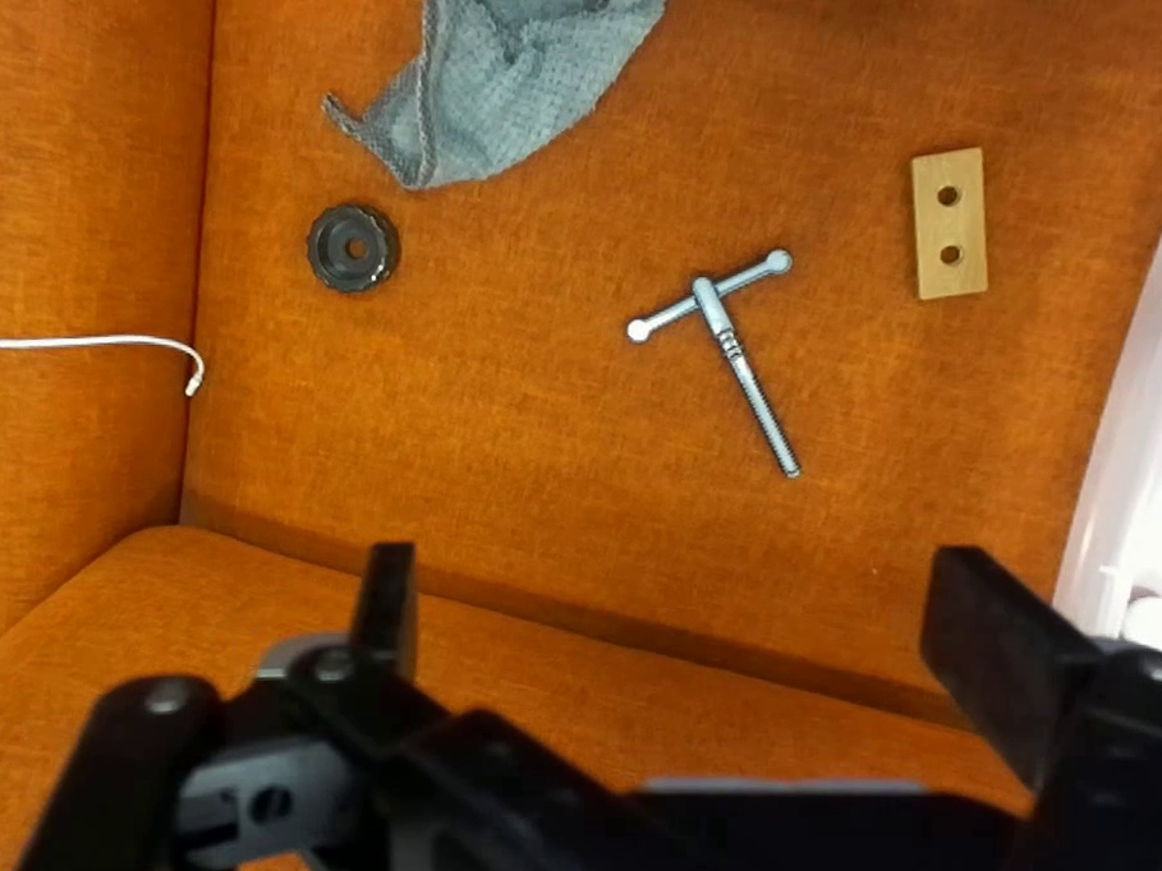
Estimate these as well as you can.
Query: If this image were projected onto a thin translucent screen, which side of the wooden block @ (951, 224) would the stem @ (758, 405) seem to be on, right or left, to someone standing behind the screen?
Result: Right
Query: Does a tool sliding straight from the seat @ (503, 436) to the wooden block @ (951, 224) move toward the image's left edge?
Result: No
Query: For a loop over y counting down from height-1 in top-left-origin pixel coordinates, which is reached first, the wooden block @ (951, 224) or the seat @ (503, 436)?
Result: The seat
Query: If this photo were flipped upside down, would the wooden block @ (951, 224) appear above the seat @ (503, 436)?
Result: No
